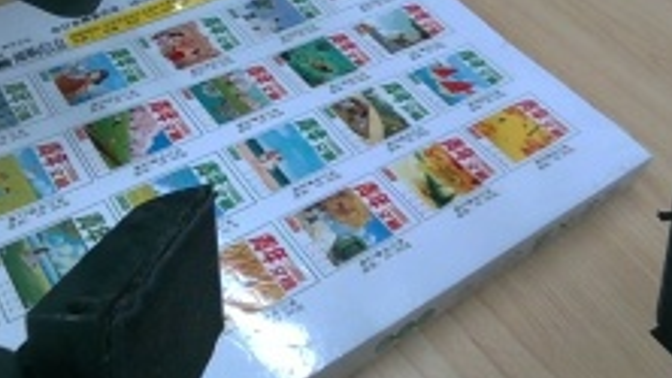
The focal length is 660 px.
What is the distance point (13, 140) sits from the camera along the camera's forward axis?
213 mm

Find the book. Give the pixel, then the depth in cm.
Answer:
(155, 140), 21.4 cm

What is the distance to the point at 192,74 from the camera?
0.237 metres

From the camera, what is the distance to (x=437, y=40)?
253 millimetres

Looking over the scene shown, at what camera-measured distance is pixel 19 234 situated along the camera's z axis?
0.621ft

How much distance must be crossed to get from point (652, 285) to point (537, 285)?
38 millimetres

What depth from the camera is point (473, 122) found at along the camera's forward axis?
0.223 meters

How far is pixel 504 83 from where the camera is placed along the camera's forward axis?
23.8cm

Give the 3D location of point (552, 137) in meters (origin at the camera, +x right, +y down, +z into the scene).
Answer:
(0.074, -0.018, 0.220)

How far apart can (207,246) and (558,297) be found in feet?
0.454

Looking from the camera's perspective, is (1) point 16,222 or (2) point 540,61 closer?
(1) point 16,222

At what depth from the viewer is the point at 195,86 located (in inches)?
9.09

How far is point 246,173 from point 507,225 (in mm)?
81

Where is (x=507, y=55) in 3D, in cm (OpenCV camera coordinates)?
(6.6, -5.1, 24.8)

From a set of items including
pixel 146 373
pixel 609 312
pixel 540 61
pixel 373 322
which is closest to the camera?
pixel 146 373

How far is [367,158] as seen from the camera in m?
0.212

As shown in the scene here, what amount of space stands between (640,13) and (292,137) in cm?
19.4

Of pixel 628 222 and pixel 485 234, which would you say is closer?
pixel 485 234
